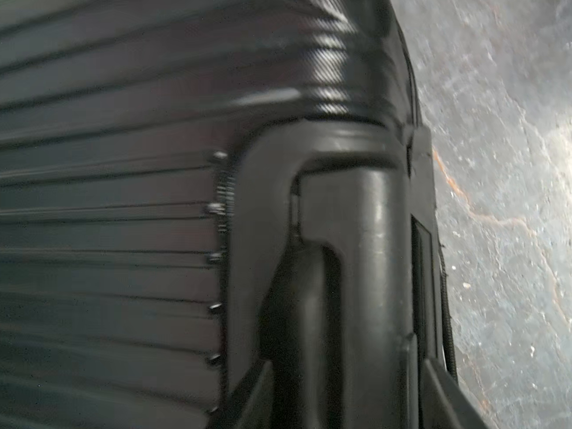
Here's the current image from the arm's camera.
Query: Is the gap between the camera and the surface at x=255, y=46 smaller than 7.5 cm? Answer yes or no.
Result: No.
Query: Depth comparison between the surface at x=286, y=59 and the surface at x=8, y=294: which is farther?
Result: The surface at x=8, y=294.
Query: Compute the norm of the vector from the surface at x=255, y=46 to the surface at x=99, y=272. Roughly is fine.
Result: 11 cm.
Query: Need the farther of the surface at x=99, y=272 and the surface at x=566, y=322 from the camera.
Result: The surface at x=566, y=322.
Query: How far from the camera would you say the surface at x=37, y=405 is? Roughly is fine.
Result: 17 cm.
